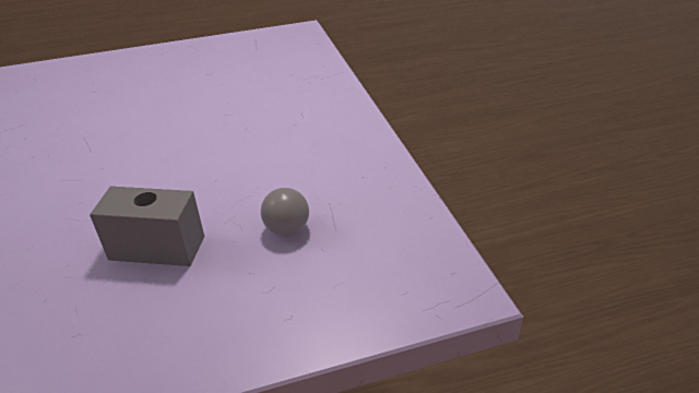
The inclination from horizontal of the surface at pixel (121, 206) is 0°.
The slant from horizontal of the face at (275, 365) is 0°.
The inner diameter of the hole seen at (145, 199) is 1.8 centimeters.
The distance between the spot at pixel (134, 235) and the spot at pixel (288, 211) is 11.8 centimeters.
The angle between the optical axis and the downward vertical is 51°.
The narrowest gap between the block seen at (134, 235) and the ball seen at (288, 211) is 4.9 centimeters.
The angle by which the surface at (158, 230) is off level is 90°.
